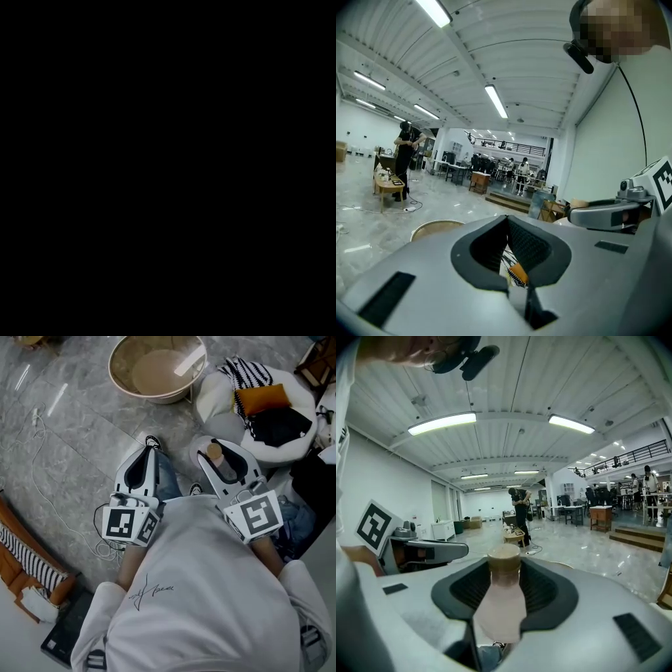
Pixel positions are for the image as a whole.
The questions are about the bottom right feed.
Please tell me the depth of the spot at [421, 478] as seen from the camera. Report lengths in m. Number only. 2.682
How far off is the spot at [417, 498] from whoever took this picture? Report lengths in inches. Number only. 96.4
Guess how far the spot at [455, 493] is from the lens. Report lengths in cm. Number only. 527.4
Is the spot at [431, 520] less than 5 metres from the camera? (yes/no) Yes
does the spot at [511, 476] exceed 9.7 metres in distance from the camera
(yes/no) No
